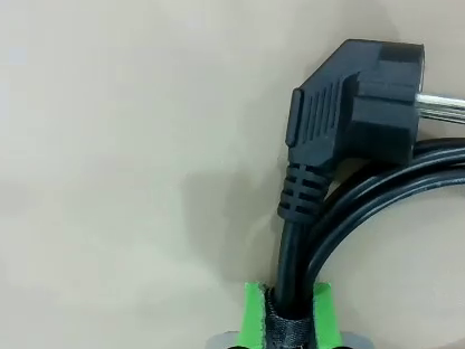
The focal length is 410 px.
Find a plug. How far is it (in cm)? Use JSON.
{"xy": [360, 106], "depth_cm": 11.2}
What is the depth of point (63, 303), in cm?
16.8
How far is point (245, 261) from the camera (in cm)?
15.7
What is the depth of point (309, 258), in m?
0.143
